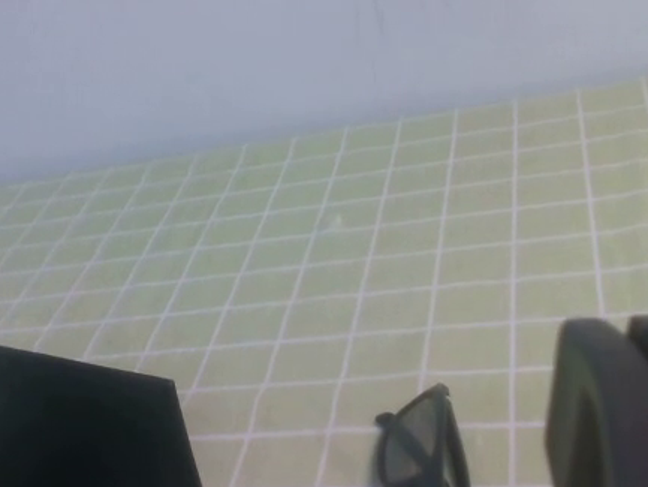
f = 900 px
[INFO] the point at (398, 152) ↔ the case at (63, 457) distance: 385 millimeters
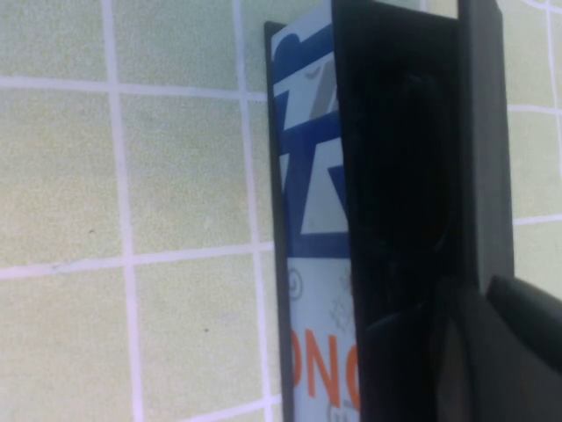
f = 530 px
[INFO] the case at (386, 221) ↔ the point at (176, 394) distance: 76 millimeters
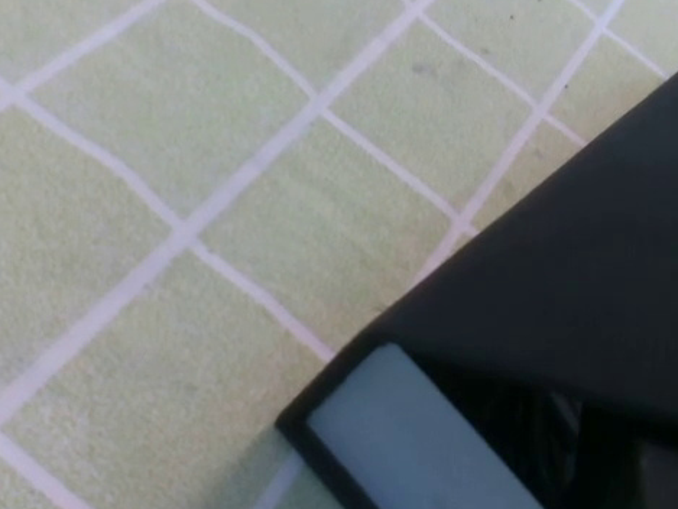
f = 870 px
[INFO] the point at (635, 6) ↔ the point at (151, 381) distance: 186 millimeters
